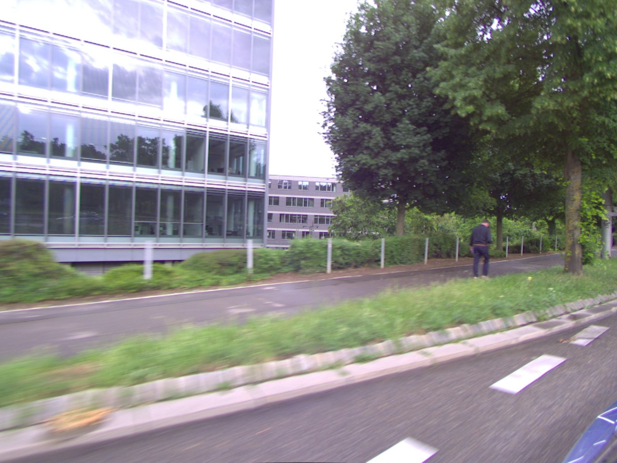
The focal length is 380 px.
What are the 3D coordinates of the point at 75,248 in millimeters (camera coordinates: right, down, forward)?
(-12955, 906, 21035)

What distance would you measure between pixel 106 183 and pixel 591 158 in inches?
878

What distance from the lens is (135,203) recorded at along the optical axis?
27.8 meters

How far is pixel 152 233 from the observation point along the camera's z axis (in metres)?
23.2

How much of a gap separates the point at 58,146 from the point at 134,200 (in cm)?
779

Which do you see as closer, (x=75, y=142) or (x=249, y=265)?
(x=249, y=265)

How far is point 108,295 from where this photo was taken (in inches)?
282

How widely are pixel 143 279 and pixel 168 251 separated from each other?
16874mm

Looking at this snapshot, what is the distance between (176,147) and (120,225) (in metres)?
9.10

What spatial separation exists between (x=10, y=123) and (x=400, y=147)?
19.5 metres

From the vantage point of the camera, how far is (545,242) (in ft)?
75.2

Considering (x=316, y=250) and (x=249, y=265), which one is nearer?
(x=249, y=265)

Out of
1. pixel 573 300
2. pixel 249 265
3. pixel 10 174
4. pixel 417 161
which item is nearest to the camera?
pixel 573 300

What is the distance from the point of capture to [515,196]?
68.7 ft

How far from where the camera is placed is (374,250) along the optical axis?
12732mm

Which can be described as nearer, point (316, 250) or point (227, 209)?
point (316, 250)

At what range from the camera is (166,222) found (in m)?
23.5

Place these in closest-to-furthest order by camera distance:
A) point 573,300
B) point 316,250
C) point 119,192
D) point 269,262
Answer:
point 573,300, point 269,262, point 316,250, point 119,192

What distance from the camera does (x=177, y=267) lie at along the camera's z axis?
9450mm

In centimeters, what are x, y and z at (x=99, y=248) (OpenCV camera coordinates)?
(-1194, 91, 2168)

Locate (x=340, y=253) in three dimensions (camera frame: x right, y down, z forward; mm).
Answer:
(968, 629, 11611)

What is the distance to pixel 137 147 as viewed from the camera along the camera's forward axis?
2261cm

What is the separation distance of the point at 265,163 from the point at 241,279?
61.8 feet
